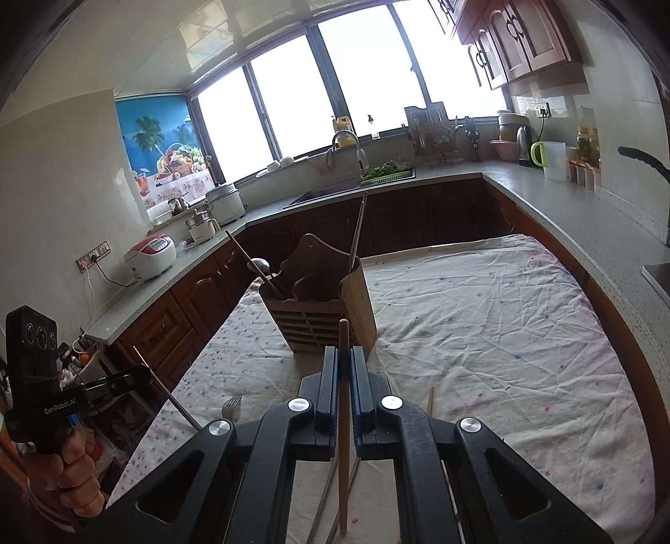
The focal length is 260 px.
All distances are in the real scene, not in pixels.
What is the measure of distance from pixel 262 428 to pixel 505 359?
0.337 meters

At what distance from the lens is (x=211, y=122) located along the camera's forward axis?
6.206ft

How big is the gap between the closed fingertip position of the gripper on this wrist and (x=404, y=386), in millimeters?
224

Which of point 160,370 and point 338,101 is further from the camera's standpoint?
point 338,101

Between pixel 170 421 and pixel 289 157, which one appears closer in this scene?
pixel 170 421

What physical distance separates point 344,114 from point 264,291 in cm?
183.4

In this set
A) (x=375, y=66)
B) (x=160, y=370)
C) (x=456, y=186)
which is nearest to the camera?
(x=160, y=370)

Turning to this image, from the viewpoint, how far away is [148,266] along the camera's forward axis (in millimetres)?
1094

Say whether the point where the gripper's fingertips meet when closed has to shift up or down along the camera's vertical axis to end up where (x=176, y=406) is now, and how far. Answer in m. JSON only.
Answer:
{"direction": "down", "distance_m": 0.078}

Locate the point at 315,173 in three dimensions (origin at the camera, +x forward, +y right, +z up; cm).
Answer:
(179.4, -18.5, 84.7)

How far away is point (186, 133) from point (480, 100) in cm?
248.2

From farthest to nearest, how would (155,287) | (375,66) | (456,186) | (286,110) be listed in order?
(286,110)
(375,66)
(456,186)
(155,287)

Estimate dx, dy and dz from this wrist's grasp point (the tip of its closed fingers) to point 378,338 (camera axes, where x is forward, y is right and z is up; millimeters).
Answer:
(281, 60, -46)

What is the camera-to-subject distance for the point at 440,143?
130.2cm

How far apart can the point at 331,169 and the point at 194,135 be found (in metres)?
1.447

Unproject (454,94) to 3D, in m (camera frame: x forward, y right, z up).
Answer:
(1.351, 0.833, 1.407)

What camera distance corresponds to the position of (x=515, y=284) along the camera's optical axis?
0.400m

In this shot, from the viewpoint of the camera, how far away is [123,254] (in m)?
1.169

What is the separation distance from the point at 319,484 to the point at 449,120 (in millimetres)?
1793

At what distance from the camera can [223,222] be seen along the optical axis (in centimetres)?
176.8

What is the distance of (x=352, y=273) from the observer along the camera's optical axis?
0.334m

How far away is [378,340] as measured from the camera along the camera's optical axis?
1.333ft

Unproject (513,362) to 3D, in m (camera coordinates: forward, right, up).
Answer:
(0.278, 0.231, -0.100)

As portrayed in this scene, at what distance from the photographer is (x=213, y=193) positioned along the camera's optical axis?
1.696m

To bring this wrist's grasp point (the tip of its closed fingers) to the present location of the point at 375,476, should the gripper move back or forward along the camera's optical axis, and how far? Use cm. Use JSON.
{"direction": "forward", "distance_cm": 9.1}

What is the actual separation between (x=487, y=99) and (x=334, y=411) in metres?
2.145

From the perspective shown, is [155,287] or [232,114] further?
[232,114]
